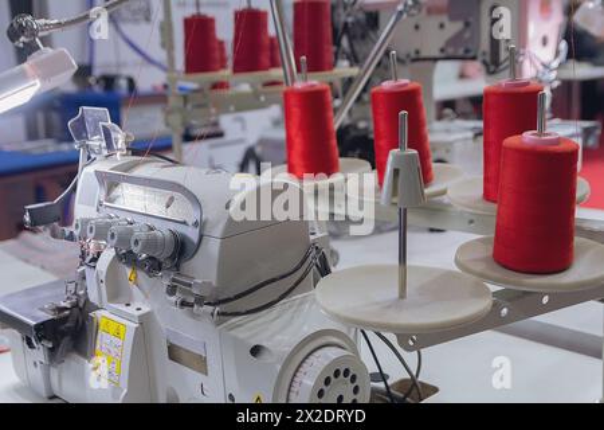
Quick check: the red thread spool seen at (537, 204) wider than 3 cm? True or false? true
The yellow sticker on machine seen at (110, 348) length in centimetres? 6.1
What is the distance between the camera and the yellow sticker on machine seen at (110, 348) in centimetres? 98.9
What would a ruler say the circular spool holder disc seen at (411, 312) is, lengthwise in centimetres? 13.7
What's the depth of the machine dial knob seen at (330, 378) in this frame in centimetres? 87.0
